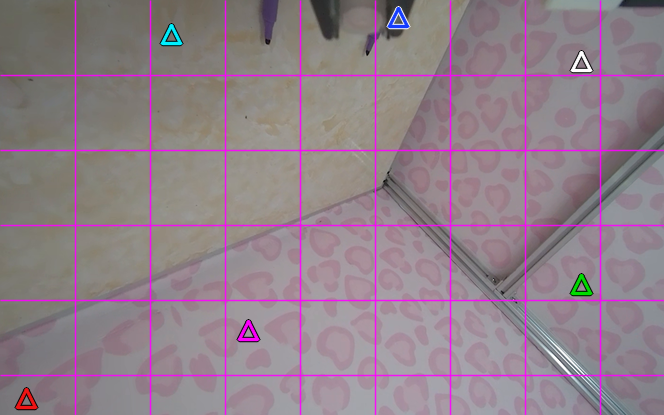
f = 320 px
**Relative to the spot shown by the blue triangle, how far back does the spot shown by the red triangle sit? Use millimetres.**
The additional distance from the camera to the spot shown by the red triangle, beyond the spot shown by the blue triangle, is 352 mm.

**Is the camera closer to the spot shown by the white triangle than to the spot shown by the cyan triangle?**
No.

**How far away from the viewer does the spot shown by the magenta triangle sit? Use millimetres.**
The spot shown by the magenta triangle lies at roughly 554 mm from the camera.

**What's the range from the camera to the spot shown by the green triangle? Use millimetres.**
The spot shown by the green triangle lies at roughly 616 mm from the camera.

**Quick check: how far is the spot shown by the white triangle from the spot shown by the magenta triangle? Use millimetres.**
The actual distance between the spot shown by the white triangle and the spot shown by the magenta triangle is close to 737 mm.

